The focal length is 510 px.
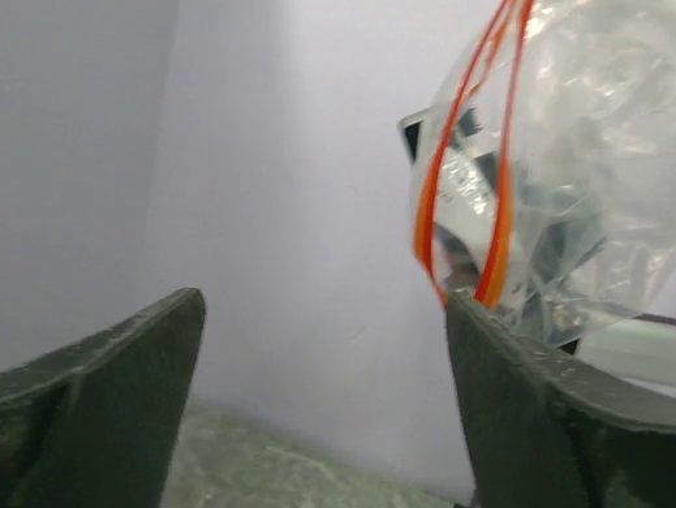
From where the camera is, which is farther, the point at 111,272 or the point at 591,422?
the point at 111,272

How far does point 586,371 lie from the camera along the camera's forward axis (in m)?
0.091

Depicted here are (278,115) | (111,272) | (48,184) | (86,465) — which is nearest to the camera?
(86,465)

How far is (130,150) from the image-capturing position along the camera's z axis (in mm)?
900

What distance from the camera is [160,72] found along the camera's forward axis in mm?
909

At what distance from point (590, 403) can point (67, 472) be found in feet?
0.265

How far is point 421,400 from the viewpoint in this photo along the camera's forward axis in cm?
84.2

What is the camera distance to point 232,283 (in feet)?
3.060

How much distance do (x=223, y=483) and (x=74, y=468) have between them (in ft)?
2.368

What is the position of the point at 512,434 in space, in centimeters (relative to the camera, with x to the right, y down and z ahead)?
(3.2, 3.3, 9.2)

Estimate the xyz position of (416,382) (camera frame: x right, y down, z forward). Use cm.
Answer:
(12.9, 21.1, 84.1)

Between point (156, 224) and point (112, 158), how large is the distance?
0.157 m

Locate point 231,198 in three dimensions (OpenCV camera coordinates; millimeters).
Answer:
(-191, -99, 914)

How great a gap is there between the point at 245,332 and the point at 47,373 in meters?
0.863

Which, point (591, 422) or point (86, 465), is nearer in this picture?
point (591, 422)

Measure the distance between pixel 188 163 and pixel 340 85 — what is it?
1.047ft

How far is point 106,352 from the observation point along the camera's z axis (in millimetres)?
99

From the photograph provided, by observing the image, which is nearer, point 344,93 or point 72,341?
point 344,93

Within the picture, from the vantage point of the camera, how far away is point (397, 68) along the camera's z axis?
2.602 feet

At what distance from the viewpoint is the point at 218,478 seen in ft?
2.437

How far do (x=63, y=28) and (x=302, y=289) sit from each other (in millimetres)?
533

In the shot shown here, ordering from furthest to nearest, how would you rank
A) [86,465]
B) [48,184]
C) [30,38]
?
[48,184]
[30,38]
[86,465]

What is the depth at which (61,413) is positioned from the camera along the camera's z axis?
0.261 ft
